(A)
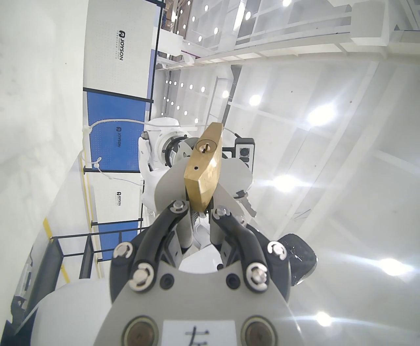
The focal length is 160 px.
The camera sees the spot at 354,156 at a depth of 4.89 m.
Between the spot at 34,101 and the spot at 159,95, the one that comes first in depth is the spot at 34,101.
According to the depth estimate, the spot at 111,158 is 3.18 m from the camera.
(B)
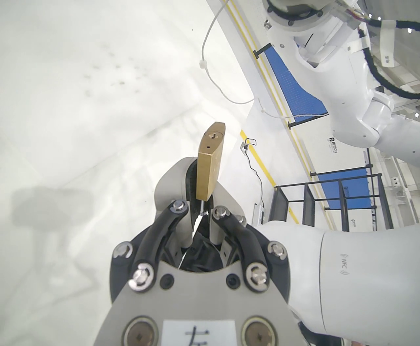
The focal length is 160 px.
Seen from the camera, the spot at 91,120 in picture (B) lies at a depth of 0.19 m.
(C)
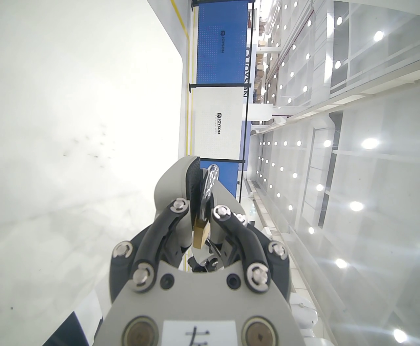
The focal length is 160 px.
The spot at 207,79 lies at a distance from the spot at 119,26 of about 3.10 m.
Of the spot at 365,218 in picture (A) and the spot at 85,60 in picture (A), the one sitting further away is the spot at 365,218 in picture (A).
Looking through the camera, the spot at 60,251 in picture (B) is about 0.15 m away.
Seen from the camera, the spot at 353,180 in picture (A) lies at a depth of 4.96 m.
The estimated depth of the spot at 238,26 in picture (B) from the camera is 2.23 m.
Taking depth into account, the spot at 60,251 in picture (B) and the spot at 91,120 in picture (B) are 0.15 m apart.
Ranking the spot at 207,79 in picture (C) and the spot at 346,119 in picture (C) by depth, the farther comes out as the spot at 346,119 in picture (C).
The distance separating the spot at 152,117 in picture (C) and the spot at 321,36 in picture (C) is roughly 8.65 m.
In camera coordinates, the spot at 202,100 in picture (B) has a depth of 0.35 m.
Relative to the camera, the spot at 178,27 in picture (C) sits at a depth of 2.21 m.
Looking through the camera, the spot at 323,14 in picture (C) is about 5.18 m away.
